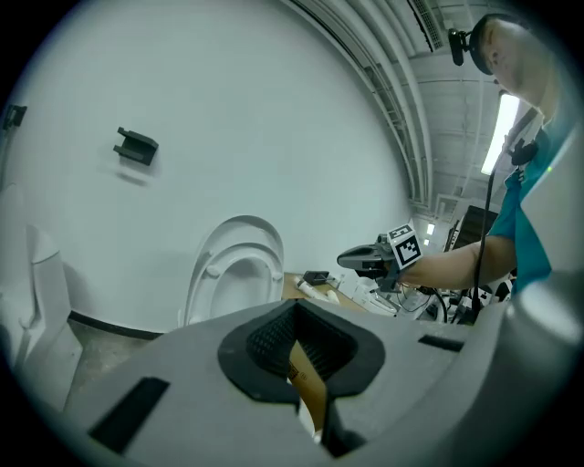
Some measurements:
Subtracting the depth of the point at (377, 266) from that of the point at (407, 205) gives 2.197 m.
Subtracting the depth of the point at (236, 205) from that of the point at (313, 223) gives 0.342 m.
Subtracting the depth of the point at (326, 238) from that of the point at (383, 168) gives 0.296 m.
Taking depth into account, the point at (326, 238) and the point at (377, 266) are 0.866 m apart.
